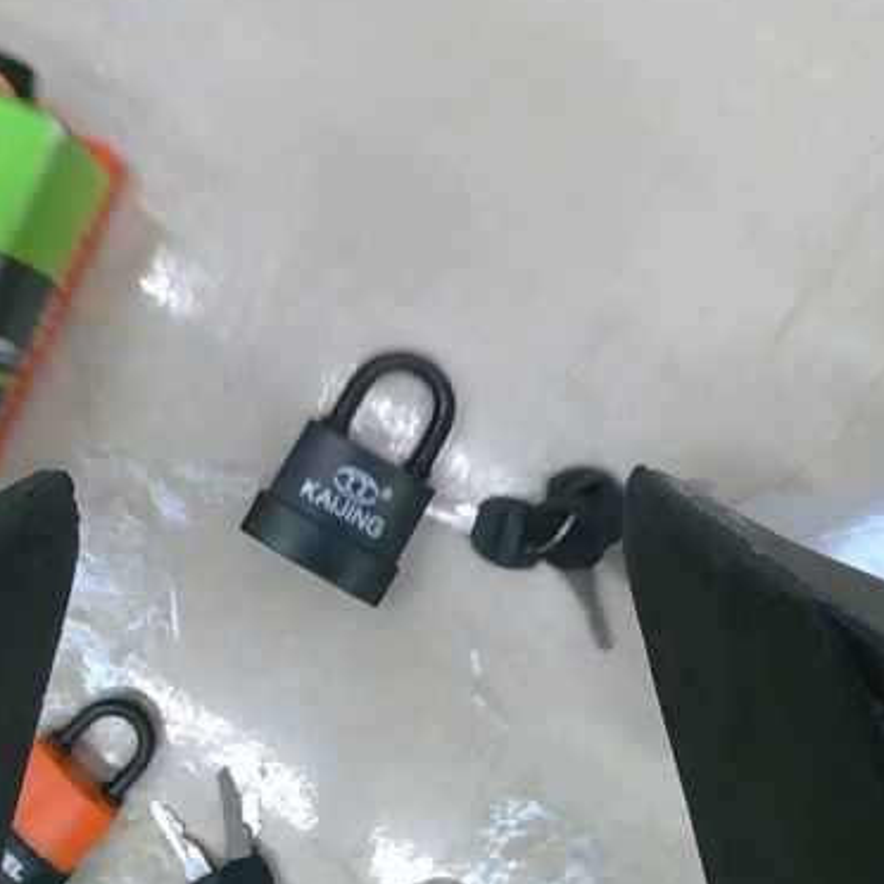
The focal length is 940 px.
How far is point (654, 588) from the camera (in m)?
0.132
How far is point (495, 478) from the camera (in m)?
0.356
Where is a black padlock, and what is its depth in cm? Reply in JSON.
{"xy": [341, 507], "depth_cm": 32.8}
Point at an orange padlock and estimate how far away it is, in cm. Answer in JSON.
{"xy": [65, 813], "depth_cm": 32.4}
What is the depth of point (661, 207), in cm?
36.5
